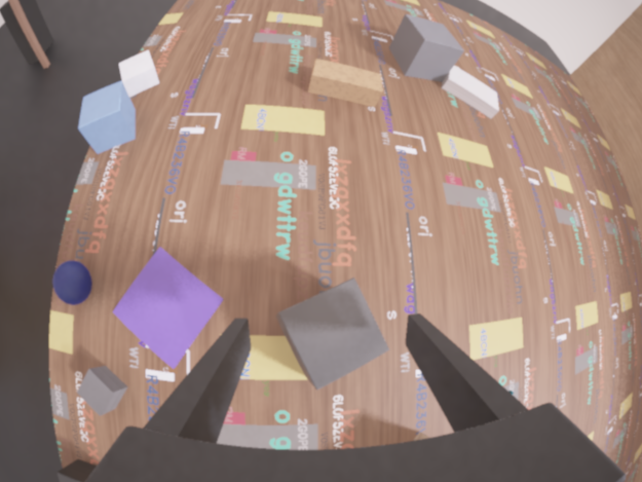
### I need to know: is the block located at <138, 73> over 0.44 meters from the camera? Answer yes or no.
no

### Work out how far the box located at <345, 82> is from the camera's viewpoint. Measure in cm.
~24.6 centimeters

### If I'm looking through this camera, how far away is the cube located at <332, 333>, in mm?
~151 millimeters

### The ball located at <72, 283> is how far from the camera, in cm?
~14.2 centimeters

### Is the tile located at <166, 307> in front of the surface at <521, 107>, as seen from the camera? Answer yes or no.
yes

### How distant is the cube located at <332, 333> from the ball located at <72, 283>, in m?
~0.182 meters

